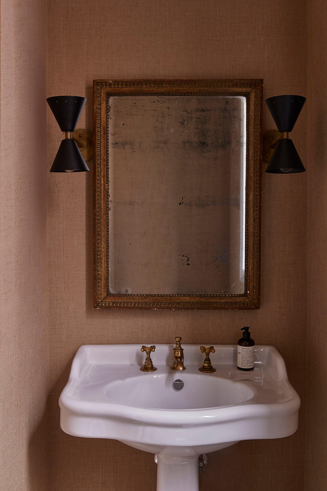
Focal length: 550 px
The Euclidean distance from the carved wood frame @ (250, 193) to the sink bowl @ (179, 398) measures 2.1 feet.
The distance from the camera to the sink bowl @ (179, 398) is 5.2 feet.
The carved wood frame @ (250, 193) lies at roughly 5.4 feet from the camera.
